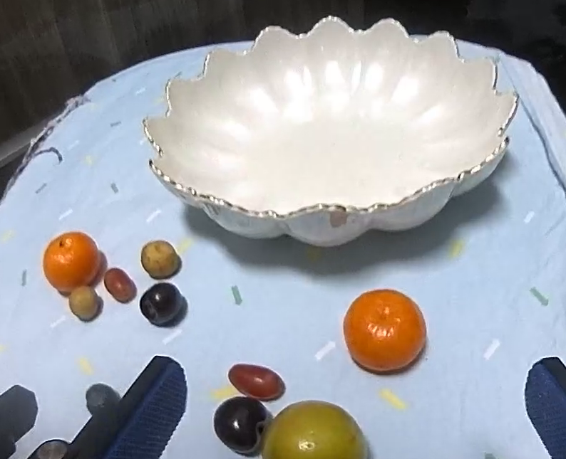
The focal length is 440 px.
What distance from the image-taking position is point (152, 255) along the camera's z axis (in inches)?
11.55

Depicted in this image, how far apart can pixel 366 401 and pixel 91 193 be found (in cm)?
30.3

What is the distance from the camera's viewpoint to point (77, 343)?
27.2 centimetres

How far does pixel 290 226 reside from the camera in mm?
246

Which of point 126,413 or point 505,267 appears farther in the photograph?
point 505,267

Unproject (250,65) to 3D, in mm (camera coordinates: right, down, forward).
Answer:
(-36, -163, 417)

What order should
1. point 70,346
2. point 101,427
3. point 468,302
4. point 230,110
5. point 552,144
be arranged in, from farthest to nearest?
point 230,110, point 552,144, point 70,346, point 468,302, point 101,427

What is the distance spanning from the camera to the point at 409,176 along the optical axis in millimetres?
326

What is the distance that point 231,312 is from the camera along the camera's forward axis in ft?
0.899

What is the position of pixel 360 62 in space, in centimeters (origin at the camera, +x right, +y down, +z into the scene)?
(7.3, -16.8, 41.3)

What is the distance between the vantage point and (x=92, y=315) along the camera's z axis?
28.2cm

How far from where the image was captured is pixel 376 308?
224 millimetres

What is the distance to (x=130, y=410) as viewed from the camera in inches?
3.47

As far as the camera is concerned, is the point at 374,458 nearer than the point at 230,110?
Yes

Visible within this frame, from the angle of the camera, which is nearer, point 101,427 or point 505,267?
point 101,427

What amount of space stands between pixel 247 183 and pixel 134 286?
4.73 inches

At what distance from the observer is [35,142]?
46.0 centimetres

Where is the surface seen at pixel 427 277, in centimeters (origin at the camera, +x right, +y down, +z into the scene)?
(9.1, 3.1, 26.8)

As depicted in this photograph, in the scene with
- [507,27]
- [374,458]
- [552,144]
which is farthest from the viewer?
[507,27]

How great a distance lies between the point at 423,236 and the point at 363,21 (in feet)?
2.032

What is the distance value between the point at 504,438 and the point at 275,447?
4.61 inches

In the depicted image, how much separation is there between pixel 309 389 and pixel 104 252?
0.196 m

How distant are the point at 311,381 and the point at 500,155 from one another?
6.89 inches
